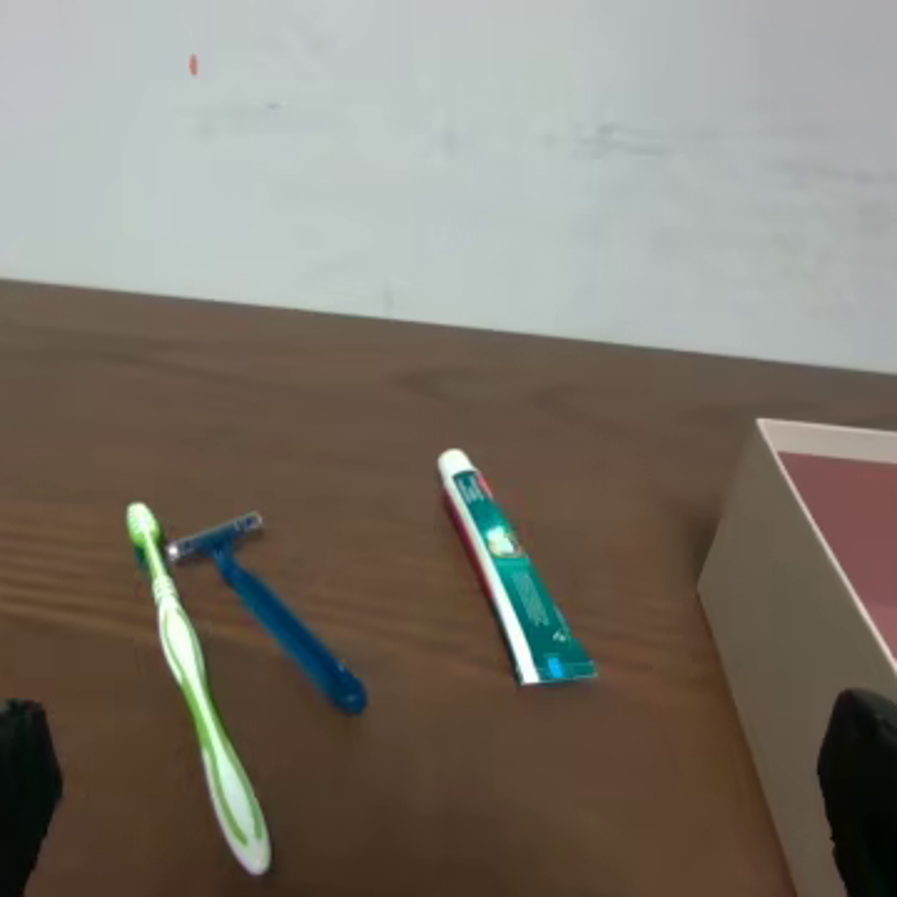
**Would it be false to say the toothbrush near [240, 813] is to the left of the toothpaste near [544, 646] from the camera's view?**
No.

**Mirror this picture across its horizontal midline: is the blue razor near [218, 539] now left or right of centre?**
Left.

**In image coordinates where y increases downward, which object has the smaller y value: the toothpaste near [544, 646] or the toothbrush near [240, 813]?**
The toothpaste.

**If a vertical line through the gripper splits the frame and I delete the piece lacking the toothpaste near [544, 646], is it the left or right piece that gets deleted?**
Left.

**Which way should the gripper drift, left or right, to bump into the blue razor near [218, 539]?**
Left.

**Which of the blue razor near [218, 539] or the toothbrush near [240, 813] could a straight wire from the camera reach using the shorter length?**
The toothbrush.

